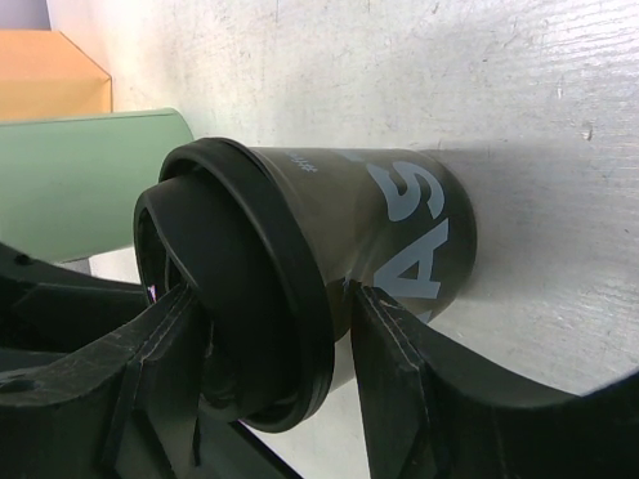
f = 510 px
foreground pick, the spot at pixel [616, 357] vs the spot at pixel [217, 21]	spot at pixel [616, 357]
estimated depth of the spot at pixel [79, 247] (centimetres)	34
nearer of the spot at pixel [199, 90] and the spot at pixel [275, 249]	spot at pixel [275, 249]
the spot at pixel [13, 54] depth (centimetres)	51
measured depth of the spot at pixel [31, 62] (centimetres)	49
straight-line distance the spot at pixel [199, 90] to the spot at pixel [79, 247] (centimetres)	14
